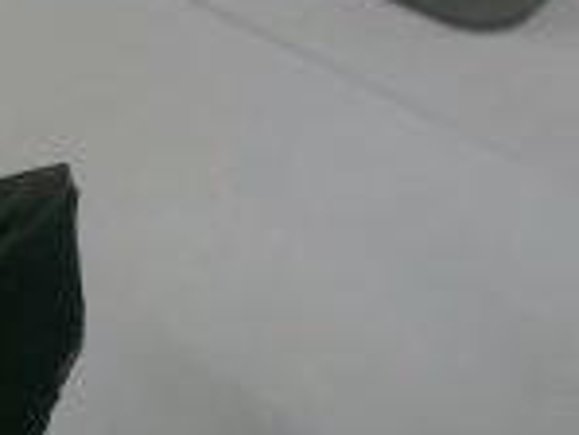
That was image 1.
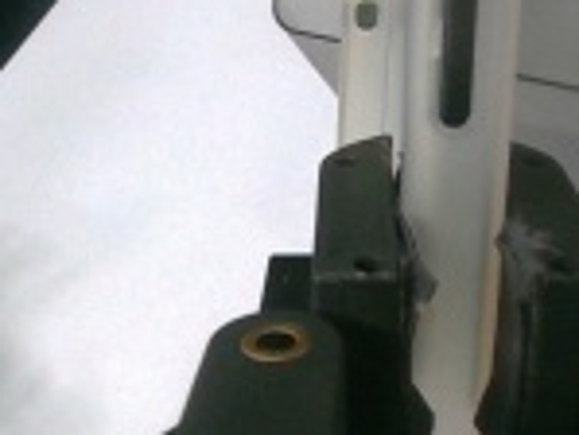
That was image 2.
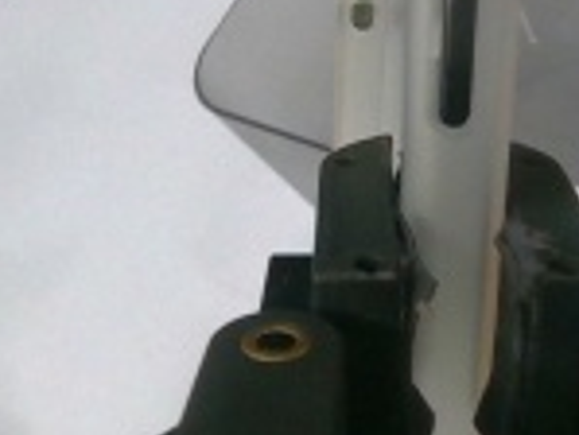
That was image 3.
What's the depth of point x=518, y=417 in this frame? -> 80 mm
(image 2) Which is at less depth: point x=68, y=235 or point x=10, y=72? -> point x=68, y=235
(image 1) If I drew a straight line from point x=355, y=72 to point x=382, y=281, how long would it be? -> 80 mm
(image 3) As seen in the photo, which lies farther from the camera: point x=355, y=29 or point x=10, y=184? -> point x=10, y=184
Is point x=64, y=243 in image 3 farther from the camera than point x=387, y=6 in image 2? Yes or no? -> yes
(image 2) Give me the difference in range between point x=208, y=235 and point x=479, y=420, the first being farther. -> 296 mm
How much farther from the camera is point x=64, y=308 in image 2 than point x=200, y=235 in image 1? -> 197 mm
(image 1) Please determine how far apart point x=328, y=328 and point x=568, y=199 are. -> 74 mm
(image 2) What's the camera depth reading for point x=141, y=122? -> 451 mm
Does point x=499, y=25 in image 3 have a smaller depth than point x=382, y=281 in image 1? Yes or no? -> yes
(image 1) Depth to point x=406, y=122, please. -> 237 mm
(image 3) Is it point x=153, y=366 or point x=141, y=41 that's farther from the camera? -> point x=141, y=41
